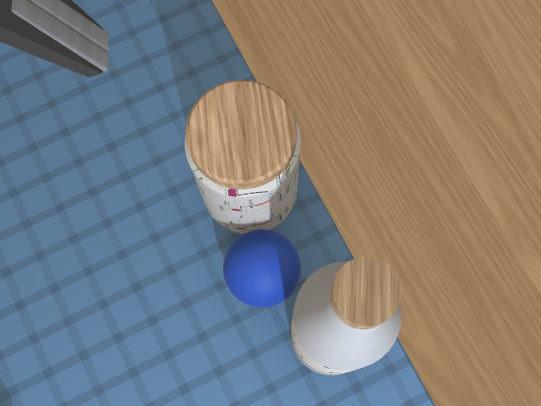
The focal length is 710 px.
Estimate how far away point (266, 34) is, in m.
1.568
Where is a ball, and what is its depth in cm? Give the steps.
Location: (262, 268)
Opposite edges: (262, 229), (262, 307)
Size in the image = 307 - 229 = 78 px
Actual size ≈ 5.5 cm
Depth = focal length * actual size / size in the image = 710 * 5.5 / 78 = 50.1 cm
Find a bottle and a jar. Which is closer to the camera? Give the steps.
Bottle: at (347, 315), depth ≈ 30.4 cm
Jar: at (244, 154), depth ≈ 42.8 cm
Depths: 30.4 < 42.8
Closer: bottle
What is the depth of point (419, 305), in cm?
140.8
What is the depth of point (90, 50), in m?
0.242
